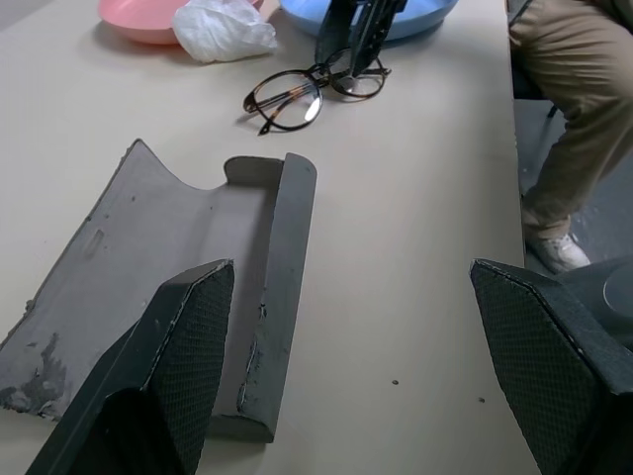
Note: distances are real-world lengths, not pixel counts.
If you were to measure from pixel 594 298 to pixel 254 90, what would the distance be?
1.169 feet

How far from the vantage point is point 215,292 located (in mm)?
89

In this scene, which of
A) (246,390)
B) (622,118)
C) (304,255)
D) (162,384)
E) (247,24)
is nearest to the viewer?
(162,384)

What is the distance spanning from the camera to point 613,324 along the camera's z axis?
329 millimetres

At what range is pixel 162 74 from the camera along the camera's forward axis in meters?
0.382

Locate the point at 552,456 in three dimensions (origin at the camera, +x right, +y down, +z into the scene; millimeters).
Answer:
(41, 38, 67)

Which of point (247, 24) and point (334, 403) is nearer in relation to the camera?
point (334, 403)

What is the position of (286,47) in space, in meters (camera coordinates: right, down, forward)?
(-0.028, -0.194, 0.395)

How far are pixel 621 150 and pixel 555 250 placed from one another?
0.284m

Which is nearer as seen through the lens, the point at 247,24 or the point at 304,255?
the point at 304,255

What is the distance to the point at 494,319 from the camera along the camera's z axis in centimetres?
9.0

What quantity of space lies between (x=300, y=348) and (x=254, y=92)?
240 millimetres

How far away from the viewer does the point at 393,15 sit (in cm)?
29.4

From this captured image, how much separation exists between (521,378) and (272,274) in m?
0.115

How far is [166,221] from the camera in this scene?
248 mm

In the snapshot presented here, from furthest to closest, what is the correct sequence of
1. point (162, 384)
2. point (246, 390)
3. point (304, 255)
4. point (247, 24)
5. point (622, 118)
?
point (622, 118) > point (247, 24) > point (304, 255) > point (246, 390) > point (162, 384)

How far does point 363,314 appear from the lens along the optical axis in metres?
0.195

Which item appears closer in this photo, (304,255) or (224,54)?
(304,255)

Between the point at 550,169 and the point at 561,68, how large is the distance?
22.6cm

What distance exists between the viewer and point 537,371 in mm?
71

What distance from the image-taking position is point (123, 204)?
229 mm

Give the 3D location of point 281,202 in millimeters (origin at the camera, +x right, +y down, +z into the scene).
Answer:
(-17, -19, 202)

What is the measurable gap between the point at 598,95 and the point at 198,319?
995 millimetres
